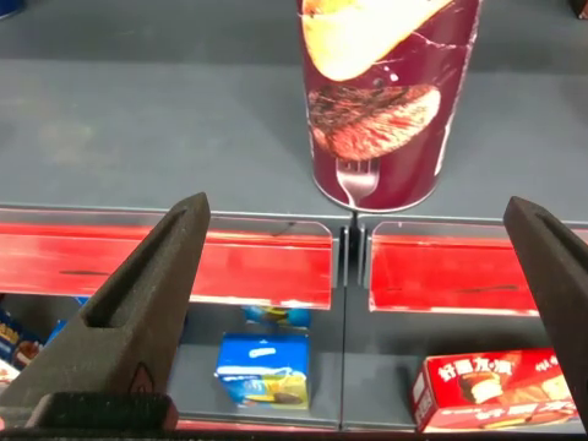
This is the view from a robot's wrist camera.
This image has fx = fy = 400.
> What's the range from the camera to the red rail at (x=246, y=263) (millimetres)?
Somewhere near 215 mm.
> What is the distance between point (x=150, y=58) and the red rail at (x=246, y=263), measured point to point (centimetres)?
Around 17.8 cm.
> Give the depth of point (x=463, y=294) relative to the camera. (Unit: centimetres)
It's about 20.2 cm away.
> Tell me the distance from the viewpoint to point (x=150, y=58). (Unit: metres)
0.295 m or so.
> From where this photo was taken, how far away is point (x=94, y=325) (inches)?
The camera is 3.2 in from point (x=94, y=325).
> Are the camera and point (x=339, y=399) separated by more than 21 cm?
Yes.
